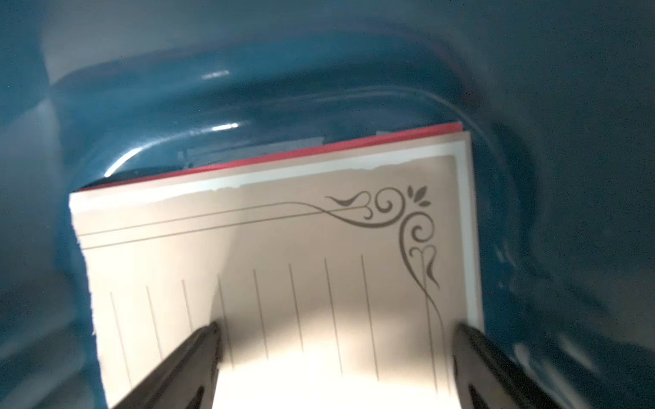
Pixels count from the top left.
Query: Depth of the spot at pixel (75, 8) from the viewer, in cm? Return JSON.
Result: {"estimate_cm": 7.9}
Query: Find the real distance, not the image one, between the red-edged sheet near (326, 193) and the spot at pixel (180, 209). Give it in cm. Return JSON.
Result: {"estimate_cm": 4.7}
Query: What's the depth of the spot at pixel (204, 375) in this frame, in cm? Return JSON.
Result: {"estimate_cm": 8.7}
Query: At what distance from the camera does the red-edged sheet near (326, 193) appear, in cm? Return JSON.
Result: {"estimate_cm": 9.1}
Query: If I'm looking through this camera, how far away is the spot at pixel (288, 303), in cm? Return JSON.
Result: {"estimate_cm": 9.8}
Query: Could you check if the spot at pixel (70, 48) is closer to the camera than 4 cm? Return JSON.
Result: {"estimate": false}
